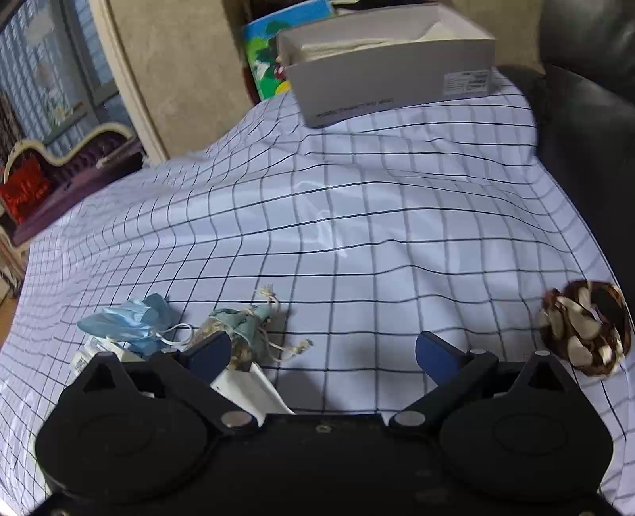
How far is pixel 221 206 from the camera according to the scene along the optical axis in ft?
1.19

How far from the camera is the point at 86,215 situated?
564mm

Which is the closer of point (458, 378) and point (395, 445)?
point (395, 445)

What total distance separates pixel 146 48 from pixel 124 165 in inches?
26.64

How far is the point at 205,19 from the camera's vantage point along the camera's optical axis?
0.51 m

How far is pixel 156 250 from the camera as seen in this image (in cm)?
40.6

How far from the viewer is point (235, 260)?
0.34 m

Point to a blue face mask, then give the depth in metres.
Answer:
(127, 322), 0.244 metres

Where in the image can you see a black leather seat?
(587, 131)

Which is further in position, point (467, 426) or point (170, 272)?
point (170, 272)

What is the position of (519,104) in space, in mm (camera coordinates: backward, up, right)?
(-374, 266, 333)

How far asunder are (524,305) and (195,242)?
1.362ft

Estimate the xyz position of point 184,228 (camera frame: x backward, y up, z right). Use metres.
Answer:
(-0.390, 0.045, -0.201)

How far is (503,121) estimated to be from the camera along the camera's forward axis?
381mm

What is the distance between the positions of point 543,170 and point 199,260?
1.730 ft

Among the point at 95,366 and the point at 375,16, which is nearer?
the point at 95,366

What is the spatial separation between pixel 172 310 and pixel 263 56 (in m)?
0.66

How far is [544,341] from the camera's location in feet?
0.70

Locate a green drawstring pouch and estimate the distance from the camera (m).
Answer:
(242, 324), 0.223 m

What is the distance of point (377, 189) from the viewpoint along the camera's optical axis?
1.010ft

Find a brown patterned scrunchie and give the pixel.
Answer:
[585, 327]

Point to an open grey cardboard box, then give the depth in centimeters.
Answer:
(389,83), 37.0 centimeters
